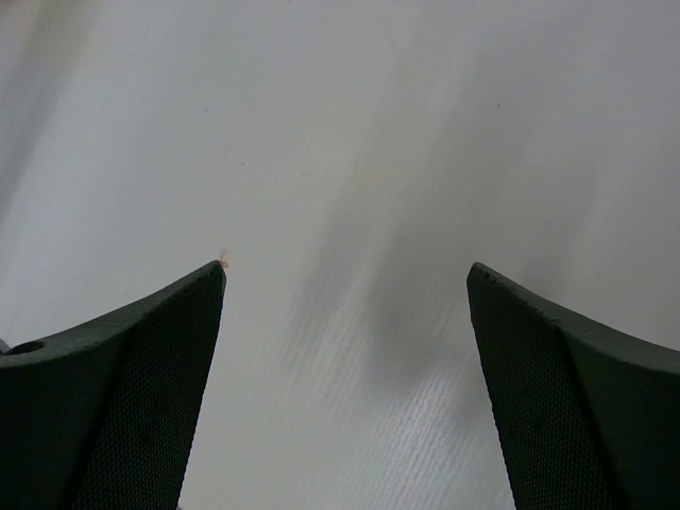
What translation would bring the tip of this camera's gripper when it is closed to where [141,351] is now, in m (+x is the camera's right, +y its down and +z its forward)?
(-0.044, 0.005, -0.053)

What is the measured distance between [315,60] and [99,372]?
14.09 inches

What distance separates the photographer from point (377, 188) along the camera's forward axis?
31.2cm

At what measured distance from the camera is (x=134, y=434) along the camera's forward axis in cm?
9.3

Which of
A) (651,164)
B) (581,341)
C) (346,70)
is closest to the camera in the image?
(581,341)

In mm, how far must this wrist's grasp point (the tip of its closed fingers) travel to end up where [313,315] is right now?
153

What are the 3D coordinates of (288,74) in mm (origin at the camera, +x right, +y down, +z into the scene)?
(-44, -166, 383)

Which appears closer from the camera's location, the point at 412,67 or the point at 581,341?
the point at 581,341

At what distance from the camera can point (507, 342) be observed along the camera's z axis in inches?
4.57

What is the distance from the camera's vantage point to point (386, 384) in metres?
0.267

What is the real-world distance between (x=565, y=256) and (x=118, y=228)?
0.384 meters

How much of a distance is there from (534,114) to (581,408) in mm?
258

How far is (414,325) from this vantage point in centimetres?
27.1

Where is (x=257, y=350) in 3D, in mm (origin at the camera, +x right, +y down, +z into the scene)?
(-58, 70, 308)

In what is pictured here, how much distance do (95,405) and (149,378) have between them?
0.021 m

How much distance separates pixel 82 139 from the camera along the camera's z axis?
1.528 ft

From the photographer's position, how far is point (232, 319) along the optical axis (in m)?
0.324

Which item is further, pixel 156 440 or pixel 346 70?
pixel 346 70

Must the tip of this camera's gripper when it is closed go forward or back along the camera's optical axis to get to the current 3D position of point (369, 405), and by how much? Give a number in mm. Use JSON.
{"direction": "forward", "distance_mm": 117}

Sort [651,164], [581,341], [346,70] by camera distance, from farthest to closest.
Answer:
[346,70] → [651,164] → [581,341]

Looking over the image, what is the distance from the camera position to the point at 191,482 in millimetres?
296

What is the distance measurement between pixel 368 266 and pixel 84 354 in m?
0.228

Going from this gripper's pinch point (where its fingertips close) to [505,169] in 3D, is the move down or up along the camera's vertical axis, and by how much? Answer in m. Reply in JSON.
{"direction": "up", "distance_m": 0.075}

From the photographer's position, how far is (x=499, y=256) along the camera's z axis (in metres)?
0.264

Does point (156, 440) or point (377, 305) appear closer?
point (156, 440)

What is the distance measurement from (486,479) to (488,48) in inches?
11.72

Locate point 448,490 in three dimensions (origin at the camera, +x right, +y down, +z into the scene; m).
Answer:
(0.065, 0.136, 0.236)
